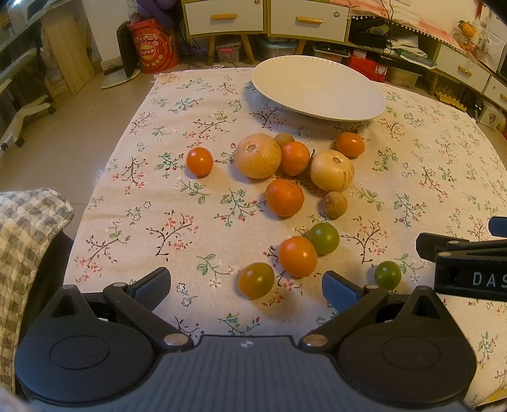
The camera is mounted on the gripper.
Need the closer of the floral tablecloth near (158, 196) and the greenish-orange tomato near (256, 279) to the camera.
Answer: greenish-orange tomato
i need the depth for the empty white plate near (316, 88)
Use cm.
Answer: 35.8
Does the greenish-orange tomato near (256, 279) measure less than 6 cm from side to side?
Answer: yes
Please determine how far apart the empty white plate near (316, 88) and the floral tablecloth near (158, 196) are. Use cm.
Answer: 31.9
